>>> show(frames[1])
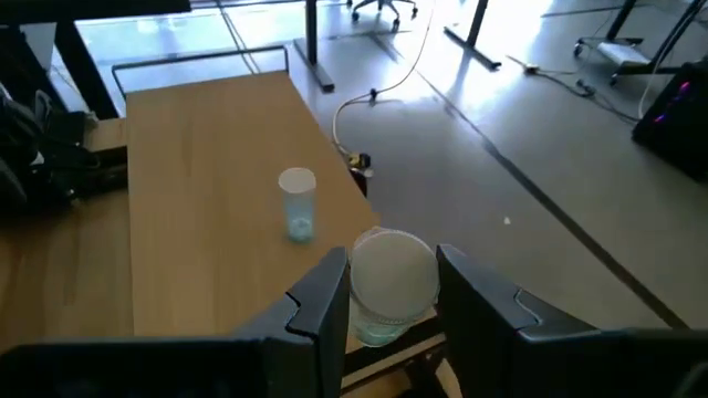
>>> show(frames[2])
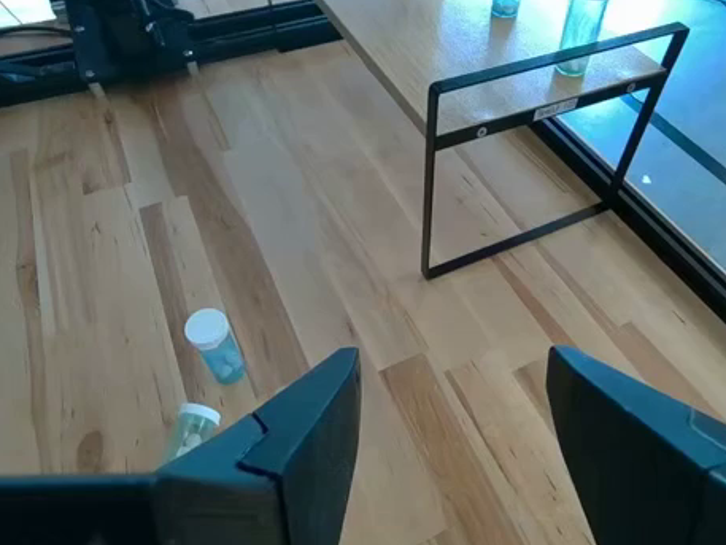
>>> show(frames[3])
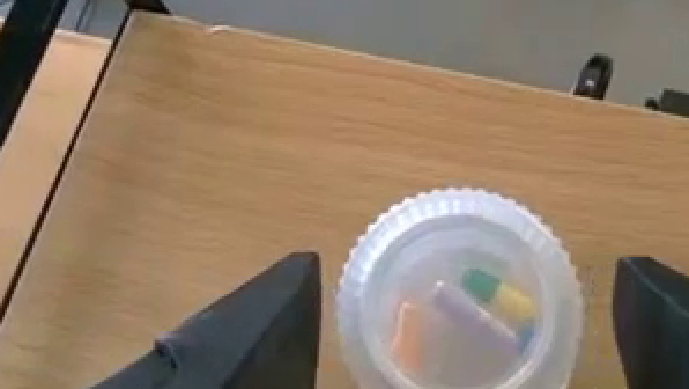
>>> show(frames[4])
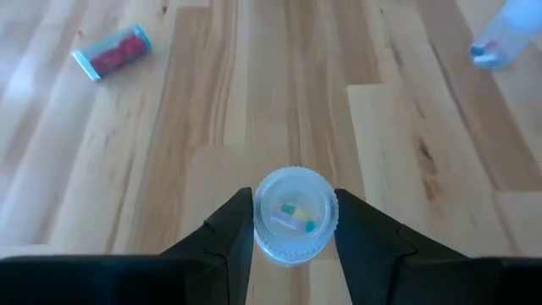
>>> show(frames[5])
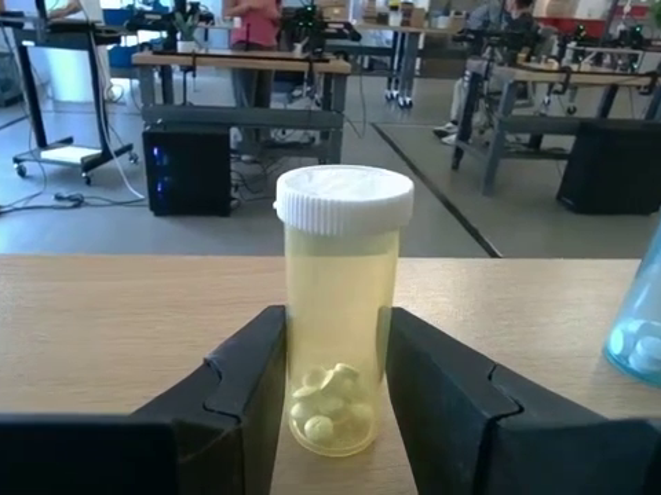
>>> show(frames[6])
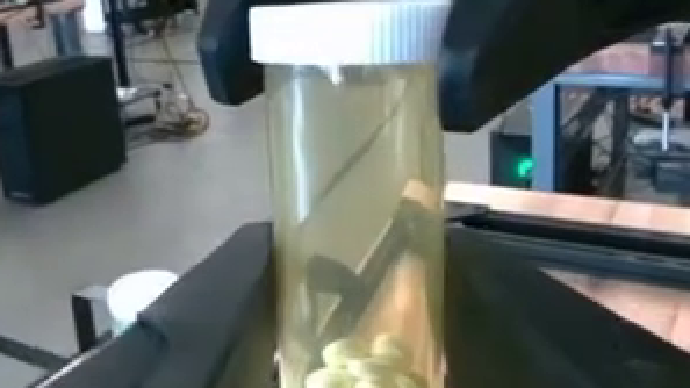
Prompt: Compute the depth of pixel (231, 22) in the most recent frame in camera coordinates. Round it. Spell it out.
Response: eleven centimetres

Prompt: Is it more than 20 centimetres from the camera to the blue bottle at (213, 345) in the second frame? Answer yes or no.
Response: yes

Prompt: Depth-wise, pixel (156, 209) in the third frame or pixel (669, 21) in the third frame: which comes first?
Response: pixel (156, 209) in the third frame

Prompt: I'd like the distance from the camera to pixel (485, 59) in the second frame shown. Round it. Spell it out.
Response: thirty-seven centimetres

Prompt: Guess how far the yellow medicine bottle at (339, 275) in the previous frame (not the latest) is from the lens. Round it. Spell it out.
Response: nine centimetres

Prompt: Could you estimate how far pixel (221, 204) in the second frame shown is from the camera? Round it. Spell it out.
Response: fifty centimetres

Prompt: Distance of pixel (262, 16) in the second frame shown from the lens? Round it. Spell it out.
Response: sixty-eight centimetres

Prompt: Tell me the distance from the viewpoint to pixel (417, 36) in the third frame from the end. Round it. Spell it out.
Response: twenty-seven centimetres

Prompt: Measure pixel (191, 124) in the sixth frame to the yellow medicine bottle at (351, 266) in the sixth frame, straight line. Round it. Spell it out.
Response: four hundred twenty-three centimetres

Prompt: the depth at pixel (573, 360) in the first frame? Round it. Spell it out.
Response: five centimetres

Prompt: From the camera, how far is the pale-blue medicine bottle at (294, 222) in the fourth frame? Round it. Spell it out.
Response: ten centimetres

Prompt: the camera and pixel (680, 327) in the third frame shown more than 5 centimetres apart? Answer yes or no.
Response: yes

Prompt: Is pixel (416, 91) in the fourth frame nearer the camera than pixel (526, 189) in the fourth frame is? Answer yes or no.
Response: no

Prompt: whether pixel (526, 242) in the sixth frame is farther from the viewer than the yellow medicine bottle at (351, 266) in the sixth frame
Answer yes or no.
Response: yes

